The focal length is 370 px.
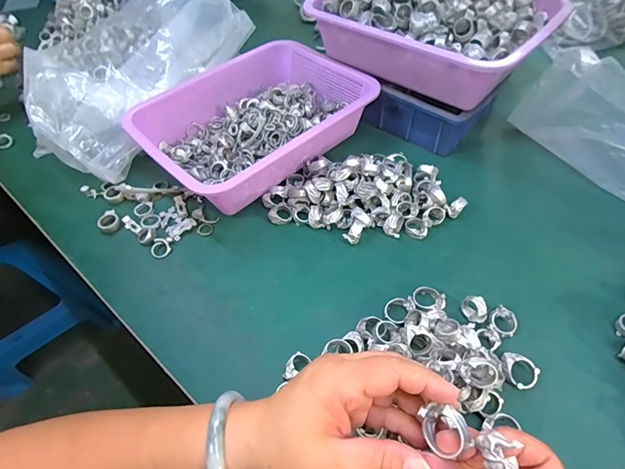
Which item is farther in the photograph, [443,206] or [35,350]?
[35,350]

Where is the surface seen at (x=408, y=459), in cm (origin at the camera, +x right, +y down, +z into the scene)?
(5.2, 12.1, 20.1)

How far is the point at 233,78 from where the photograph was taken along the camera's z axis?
0.572 meters

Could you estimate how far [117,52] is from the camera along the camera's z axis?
565 millimetres

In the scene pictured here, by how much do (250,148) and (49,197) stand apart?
287mm

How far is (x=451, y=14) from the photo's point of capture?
18.44 inches

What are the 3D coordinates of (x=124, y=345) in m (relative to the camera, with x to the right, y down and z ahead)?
(-0.576, 0.341, 1.143)

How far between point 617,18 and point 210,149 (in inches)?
29.50

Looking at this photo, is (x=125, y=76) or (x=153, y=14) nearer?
(x=125, y=76)

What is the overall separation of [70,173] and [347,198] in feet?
1.289

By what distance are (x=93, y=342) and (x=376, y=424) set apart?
1156 mm

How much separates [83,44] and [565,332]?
0.741 metres

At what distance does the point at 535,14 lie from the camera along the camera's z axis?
1.561 feet

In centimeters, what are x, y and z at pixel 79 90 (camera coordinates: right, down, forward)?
(-31.6, -19.6, 50.7)

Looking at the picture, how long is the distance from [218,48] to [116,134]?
21.0 centimetres

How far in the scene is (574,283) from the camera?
1.306 feet

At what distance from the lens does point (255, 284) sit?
419 millimetres

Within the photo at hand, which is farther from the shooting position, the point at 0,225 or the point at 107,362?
the point at 107,362

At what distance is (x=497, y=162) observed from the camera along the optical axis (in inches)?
20.84

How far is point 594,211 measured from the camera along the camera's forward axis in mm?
457

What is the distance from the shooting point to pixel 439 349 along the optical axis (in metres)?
0.344

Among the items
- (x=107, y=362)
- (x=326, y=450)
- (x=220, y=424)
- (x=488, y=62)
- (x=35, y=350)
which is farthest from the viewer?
(x=107, y=362)

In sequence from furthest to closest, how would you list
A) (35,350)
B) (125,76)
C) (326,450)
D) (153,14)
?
(35,350), (153,14), (125,76), (326,450)
